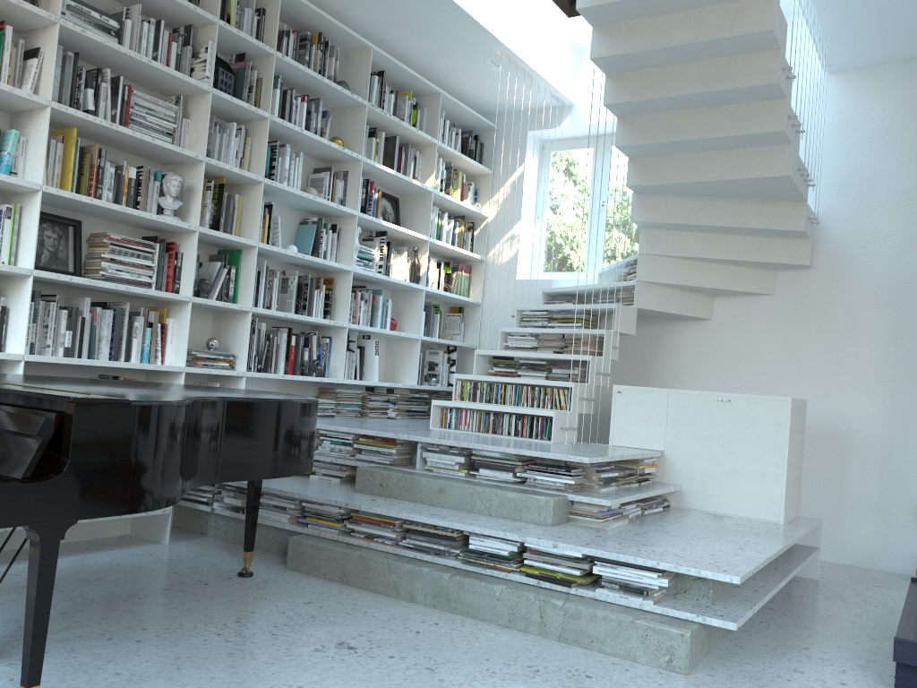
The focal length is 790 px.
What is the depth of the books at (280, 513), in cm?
405.0
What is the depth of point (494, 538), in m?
3.395
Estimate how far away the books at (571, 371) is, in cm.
507.1
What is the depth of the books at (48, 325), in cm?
366.4
